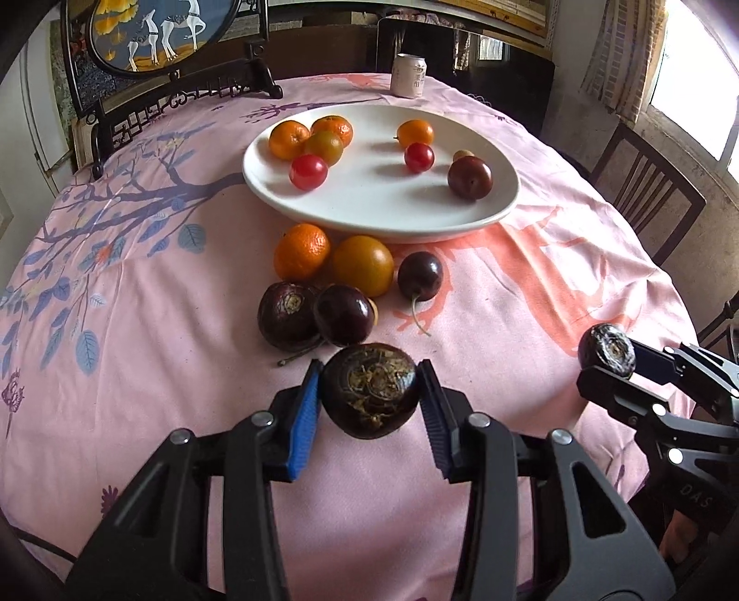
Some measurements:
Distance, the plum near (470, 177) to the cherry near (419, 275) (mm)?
around 118mm
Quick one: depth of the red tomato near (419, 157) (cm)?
around 24.0cm
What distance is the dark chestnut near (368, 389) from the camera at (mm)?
around 101mm
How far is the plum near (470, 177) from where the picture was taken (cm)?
around 21.2cm
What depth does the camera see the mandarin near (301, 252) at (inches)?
around 6.1in
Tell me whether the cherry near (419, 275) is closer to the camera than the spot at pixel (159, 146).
yes
